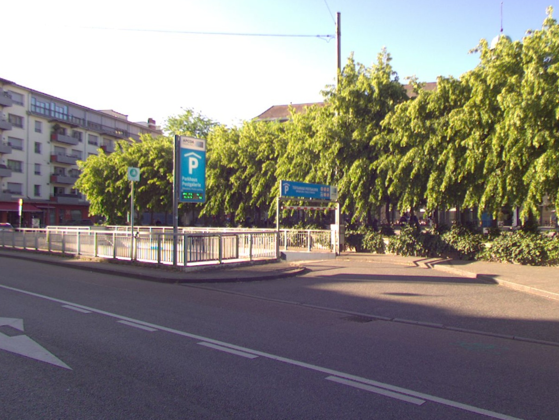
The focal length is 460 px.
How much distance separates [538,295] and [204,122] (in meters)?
50.3

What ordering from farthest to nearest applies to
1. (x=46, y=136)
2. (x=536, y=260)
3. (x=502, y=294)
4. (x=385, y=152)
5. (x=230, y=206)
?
(x=46, y=136) → (x=230, y=206) → (x=385, y=152) → (x=536, y=260) → (x=502, y=294)

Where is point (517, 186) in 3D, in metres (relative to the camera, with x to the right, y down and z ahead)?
(7.37, -0.70, 14.07)

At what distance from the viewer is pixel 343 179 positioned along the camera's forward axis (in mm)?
19842

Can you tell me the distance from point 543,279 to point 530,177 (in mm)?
3598

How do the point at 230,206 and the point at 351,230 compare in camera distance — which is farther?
the point at 230,206

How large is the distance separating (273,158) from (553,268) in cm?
1642

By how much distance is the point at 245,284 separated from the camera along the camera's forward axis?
1170 centimetres

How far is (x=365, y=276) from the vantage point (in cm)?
1279

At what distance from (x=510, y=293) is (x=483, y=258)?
609cm

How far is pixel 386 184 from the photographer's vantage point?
62.1 ft

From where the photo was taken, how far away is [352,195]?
20221 mm

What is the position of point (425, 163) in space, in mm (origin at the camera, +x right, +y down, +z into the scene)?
(5295, -1628, 16599)

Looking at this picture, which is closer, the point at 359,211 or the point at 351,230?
the point at 359,211

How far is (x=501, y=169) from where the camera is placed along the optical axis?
47.4 feet

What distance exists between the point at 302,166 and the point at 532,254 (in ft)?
39.6

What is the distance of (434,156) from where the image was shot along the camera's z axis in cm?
1654

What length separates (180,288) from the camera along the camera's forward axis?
11.5 m

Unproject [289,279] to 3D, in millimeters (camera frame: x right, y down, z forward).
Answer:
(285, 1843, 12611)

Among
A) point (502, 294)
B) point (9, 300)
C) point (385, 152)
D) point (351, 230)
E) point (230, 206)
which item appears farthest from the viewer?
point (230, 206)

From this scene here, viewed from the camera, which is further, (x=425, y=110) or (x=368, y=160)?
(x=368, y=160)

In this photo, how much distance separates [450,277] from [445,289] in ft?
5.82

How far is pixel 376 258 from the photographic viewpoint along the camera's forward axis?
18.0 meters
